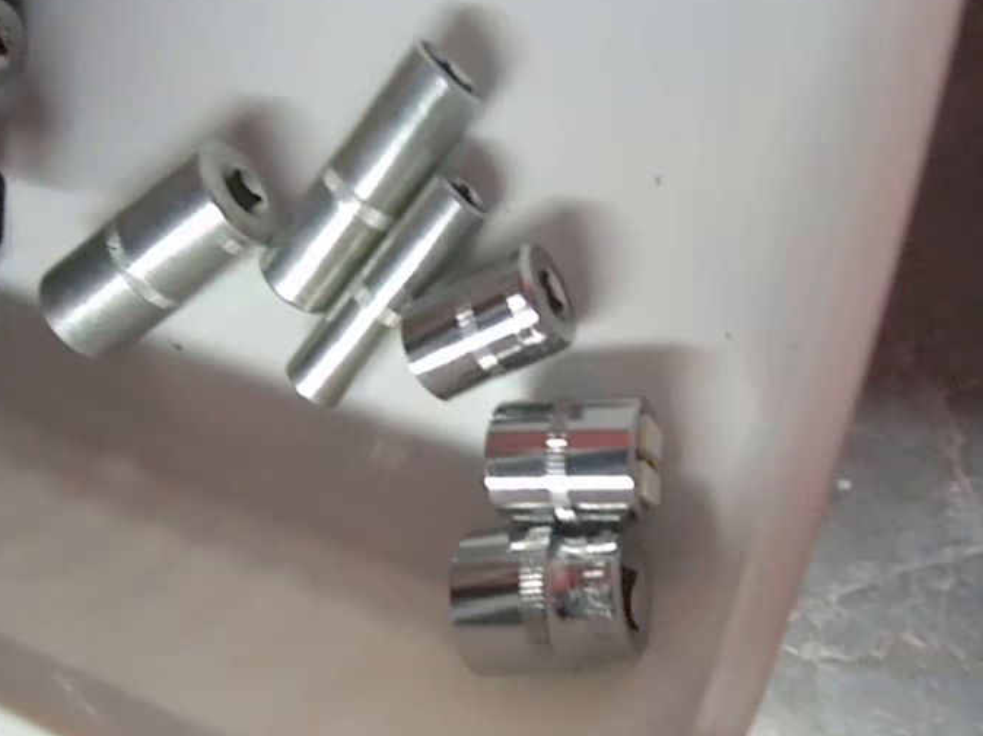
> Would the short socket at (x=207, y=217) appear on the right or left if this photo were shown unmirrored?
left
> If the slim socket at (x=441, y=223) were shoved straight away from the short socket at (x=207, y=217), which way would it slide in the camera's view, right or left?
right
